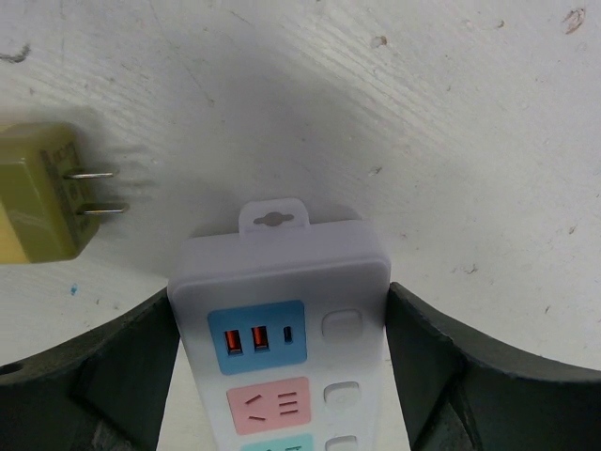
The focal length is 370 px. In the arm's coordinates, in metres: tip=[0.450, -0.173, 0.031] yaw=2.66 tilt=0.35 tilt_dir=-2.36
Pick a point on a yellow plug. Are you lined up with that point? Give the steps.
Yellow plug: at (51, 210)
Going straight down, the gripper lands at: (286, 289)
Offset right in the picture ≈ -0.071 m
Offset up in the picture ≈ 0.044 m
Picture right, in the arm's axes = (cos(yaw), sin(yaw)) = (cos(2.66), sin(2.66)) = (-0.886, 0.463)
Picture up, in the arm's axes = (-sin(yaw), cos(yaw)) = (-0.463, -0.886)
Move = offset right × picture right + offset up × picture up = -0.071 × (-0.886, 0.463) + 0.044 × (-0.463, -0.886) = (0.043, -0.072) m
Target = tip + move = (0.450, -0.173) + (0.043, -0.072) = (0.493, -0.245) m
Distance to move = √(0.043² + (-0.072)²) = 0.084 m
Lined up (within 0.02 m)? 0.084 ≥ 0.02, so no
